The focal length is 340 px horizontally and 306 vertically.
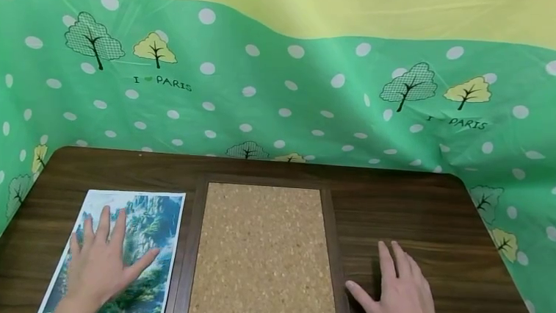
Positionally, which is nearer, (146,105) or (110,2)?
(110,2)

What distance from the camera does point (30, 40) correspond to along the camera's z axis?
0.545 m

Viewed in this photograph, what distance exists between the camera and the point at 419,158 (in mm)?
811

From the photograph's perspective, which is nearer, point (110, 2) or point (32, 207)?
point (110, 2)

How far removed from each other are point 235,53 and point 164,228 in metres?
0.408

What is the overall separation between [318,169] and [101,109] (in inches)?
20.59

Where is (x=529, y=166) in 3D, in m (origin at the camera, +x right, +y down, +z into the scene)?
(0.476, 0.019, 0.698)

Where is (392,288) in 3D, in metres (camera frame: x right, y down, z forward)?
(0.180, 0.232, 0.578)

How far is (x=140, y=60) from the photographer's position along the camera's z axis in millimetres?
592

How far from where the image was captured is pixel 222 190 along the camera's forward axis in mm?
756

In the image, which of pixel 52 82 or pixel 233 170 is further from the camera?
pixel 233 170

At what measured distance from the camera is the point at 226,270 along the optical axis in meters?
0.638

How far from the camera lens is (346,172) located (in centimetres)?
85.8

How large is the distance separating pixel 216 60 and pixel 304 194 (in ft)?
1.240

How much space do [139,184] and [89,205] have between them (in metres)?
0.111

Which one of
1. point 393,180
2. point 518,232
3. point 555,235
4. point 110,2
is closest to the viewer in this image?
point 110,2

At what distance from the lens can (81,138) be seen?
78.6cm

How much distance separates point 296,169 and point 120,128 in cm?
42.9

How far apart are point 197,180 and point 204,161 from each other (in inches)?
2.91

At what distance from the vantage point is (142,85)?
63.9 cm

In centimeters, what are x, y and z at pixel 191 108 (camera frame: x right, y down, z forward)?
(-17.9, -11.0, 69.1)

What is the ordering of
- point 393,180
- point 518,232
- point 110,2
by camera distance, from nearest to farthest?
point 110,2, point 518,232, point 393,180

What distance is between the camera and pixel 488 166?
2.529 feet
